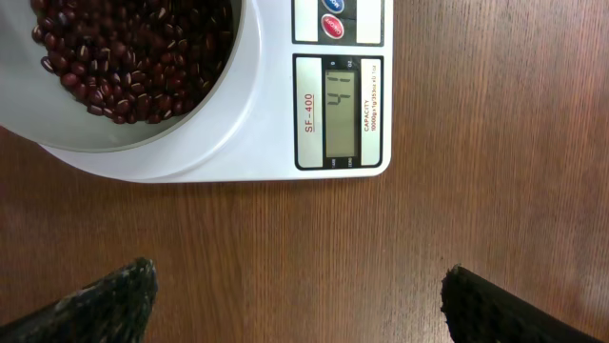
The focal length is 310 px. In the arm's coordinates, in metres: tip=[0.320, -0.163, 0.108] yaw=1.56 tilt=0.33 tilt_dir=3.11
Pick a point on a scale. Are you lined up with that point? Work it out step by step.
Scale: at (290, 123)
Going straight down, the gripper lands at: (302, 200)
Offset right in the picture ≈ -0.009 m
Offset up in the picture ≈ 0.052 m
Picture right, in the arm's axes = (cos(yaw), sin(yaw)) = (cos(1.56), sin(1.56)) = (0.011, 1.000)
Picture up, in the arm's axes = (-sin(yaw), cos(yaw)) = (-1.000, 0.011)
Move = offset right × picture right + offset up × picture up = -0.009 × (0.011, 1.000) + 0.052 × (-1.000, 0.011) = (-0.052, -0.008) m
New position = tip + move = (0.320, -0.163) + (-0.052, -0.008) = (0.268, -0.171) m
Length of the move = √((-0.052)² + (-0.008)²) = 0.053 m
Lined up (within 0.02 m)? 0.053 ≥ 0.02, so no
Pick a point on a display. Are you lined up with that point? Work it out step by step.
Display: at (341, 144)
Going straight down, the gripper lands at: (302, 200)
Offset right in the picture ≈ 0.023 m
Offset up in the picture ≈ 0.039 m
Picture right, in the arm's axes = (cos(yaw), sin(yaw)) = (cos(1.56), sin(1.56)) = (0.011, 1.000)
Picture up, in the arm's axes = (-sin(yaw), cos(yaw)) = (-1.000, 0.011)
Move = offset right × picture right + offset up × picture up = 0.023 × (0.011, 1.000) + 0.039 × (-1.000, 0.011) = (-0.039, 0.023) m
New position = tip + move = (0.320, -0.163) + (-0.039, 0.023) = (0.281, -0.140) m
Length of the move = √((-0.039)² + 0.023²) = 0.045 m
Lined up (within 0.02 m)? 0.045 ≥ 0.02, so no
